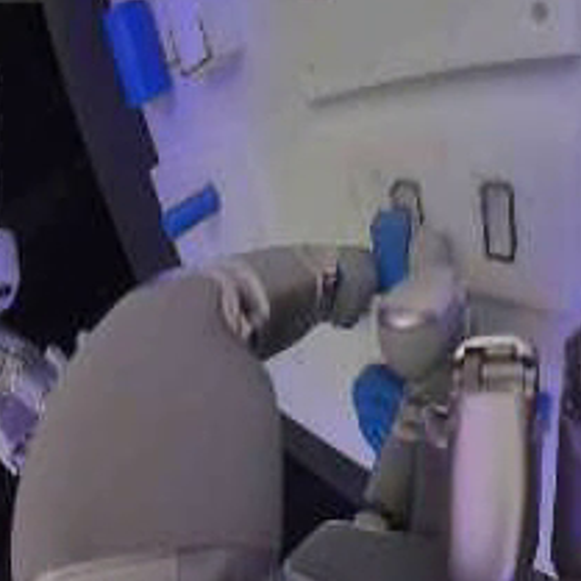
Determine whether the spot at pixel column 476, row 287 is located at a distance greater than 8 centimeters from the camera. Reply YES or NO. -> YES.
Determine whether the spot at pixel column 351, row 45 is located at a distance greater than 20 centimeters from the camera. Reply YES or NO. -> NO.
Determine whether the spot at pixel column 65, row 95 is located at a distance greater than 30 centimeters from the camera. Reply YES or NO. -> YES.
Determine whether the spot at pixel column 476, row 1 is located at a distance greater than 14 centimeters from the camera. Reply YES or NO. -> NO.
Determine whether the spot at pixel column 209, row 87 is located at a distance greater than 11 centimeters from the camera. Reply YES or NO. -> YES.
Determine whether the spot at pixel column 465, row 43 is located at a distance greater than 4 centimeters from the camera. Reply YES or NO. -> YES.
